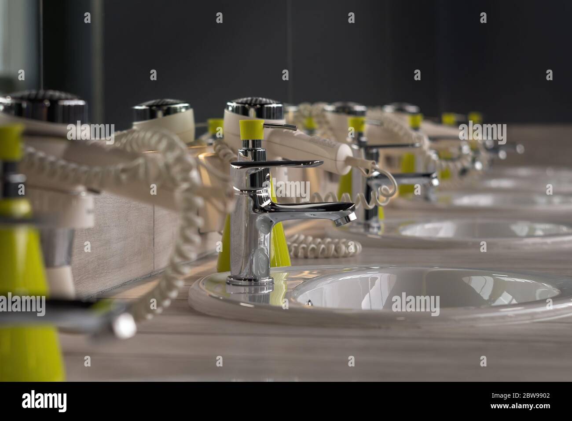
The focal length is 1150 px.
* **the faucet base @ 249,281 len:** 4.8 cm.
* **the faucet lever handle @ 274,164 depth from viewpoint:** 110.8 cm.
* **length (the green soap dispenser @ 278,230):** 17.0 cm.
